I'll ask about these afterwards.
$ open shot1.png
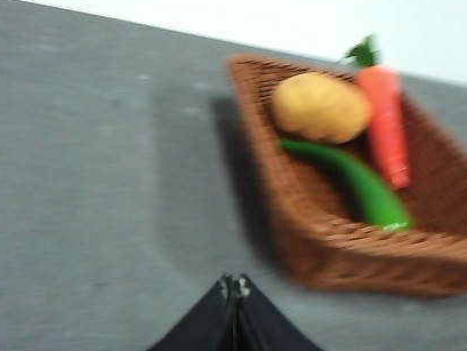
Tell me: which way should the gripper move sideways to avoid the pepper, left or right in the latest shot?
Left
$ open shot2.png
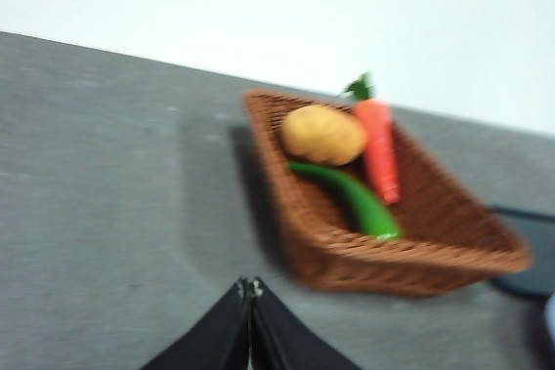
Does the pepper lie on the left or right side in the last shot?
Right
